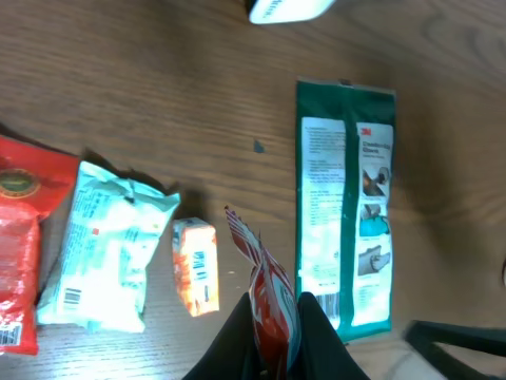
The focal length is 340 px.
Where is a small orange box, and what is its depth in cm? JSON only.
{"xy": [193, 242], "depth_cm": 27.6}
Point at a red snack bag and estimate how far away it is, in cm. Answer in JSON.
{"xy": [3, 181], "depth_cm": 23.5}
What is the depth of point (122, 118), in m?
0.296
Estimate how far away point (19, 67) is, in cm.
26.2
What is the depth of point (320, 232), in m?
0.383
